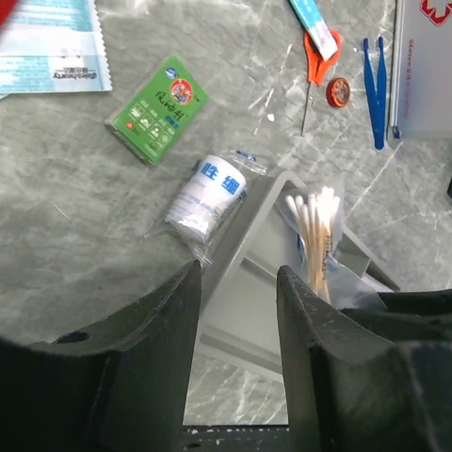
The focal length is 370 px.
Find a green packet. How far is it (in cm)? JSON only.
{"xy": [165, 104], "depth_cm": 22.1}
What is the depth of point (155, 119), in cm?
21.9
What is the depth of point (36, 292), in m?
0.211
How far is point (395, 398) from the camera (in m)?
0.035
